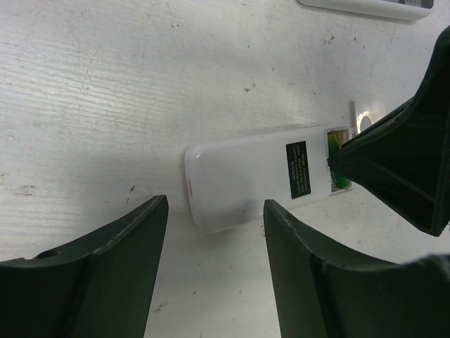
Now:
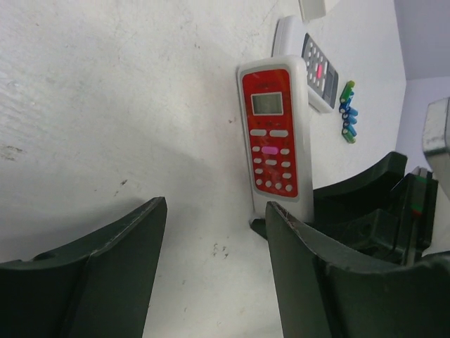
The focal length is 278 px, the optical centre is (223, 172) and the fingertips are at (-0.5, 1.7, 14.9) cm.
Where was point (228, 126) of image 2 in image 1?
[245, 96]
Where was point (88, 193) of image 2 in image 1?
[100, 205]
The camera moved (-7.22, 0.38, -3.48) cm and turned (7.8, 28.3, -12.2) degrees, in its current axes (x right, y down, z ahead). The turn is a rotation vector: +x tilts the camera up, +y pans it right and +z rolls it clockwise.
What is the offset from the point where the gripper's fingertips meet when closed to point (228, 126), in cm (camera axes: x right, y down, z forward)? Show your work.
In image 1: (245, 96)
Lens distortion: small
Corrected for the turn = (245, 96) rotated by (-7.8, -28.3, 12.2) degrees = (116, 123)
Shift in x = 116 - 228 = -112 px
Pixels from centre = 116 - 223 = -107 px
Depth = (focal length · move right - pixels from centre · move ahead) / shift = (278 · (-7.22) - (-107) · (-3.48)) / (-112) = (-2007.16 - 372.36) / (-112) = -2379.52 / (-112) = 21.2 cm
Right of the camera = (x - centre x) · depth / focal length = (228 - 223) · 21.2 / 278 = 0.4 cm
Down from the camera = (y - centre y) · depth / focal length = (126 - 172) · 21.2 / 278 = -3.5 cm
From the fingertips = (right, down, depth) - fingertips = (0.4, -3.5, 21.2) - (-0.5, 1.7, 14.9) = (0.9, -5.2, 6.3) cm
Would the fingertips close on that exact spot? no
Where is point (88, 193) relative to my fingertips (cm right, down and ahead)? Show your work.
In image 1: (100, 205)
Lens distortion: small
Corrected for the turn = (100, 205) rotated by (-7.8, -28.3, 12.2) degrees = (-155, 210)
Shift in x = -155 - 88 = -243 px
Pixels from centre = -155 - 223 = -378 px
Depth = (focal length · move right - pixels from centre · move ahead) / shift = (278 · (-7.22) - (-378) · (-3.48)) / (-243) = (-2007.16 - 1315.44) / (-243) = -3322.6 / (-243) = 13.7 cm
Right of the camera = (x - centre x) · depth / focal length = (88 - 223) · 13.7 / 278 = -6.7 cm
Down from the camera = (y - centre y) · depth / focal length = (193 - 172) · 13.7 / 278 = 1.0 cm
From the fingertips = (right, down, depth) - fingertips = (-6.7, 1.0, 13.7) - (-0.5, 1.7, 14.9) = (-6.2, -0.7, -1.2) cm
Would the fingertips close on that exact spot? no
